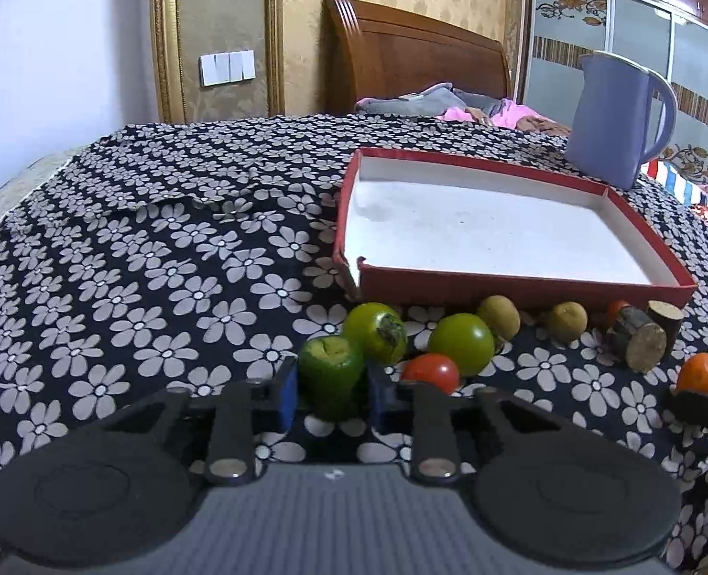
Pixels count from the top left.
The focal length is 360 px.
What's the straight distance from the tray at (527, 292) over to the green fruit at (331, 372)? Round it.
The real-world distance between the tray at (527, 292) and the green fruit at (331, 372) is approximately 13 cm.
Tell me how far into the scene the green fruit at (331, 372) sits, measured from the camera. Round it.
The range from the camera to the green fruit at (331, 372) is 14 cm.
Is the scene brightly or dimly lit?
brightly lit
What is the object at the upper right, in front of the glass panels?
a bluish-purple pitcher
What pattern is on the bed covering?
white flowers on black
